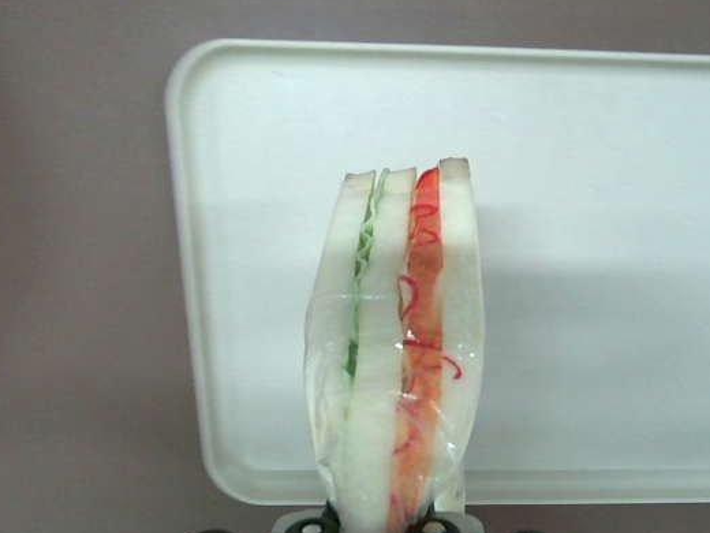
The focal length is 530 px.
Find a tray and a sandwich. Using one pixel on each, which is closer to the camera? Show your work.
Tray: pixel (643, 257), depth ≈ 30.7 cm
Sandwich: pixel (395, 380), depth ≈ 13.9 cm
Depths: 13.9 < 30.7
Closer: sandwich
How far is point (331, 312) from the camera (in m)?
0.15
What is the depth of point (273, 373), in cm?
31.9
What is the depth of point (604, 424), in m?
0.34
